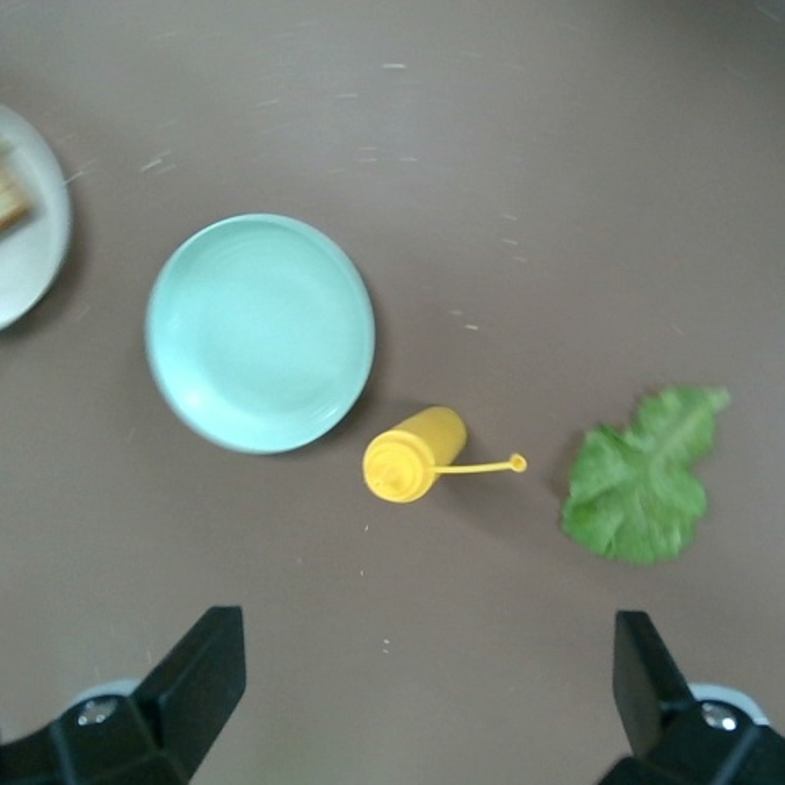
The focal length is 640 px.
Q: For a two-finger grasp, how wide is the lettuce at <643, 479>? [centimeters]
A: 9.6 cm
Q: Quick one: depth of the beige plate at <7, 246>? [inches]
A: 22.8 in
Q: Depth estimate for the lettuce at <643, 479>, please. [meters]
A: 0.503 m
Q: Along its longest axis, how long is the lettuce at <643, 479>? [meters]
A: 0.141 m
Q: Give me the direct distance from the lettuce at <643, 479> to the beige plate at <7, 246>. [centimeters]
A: 60.7 cm
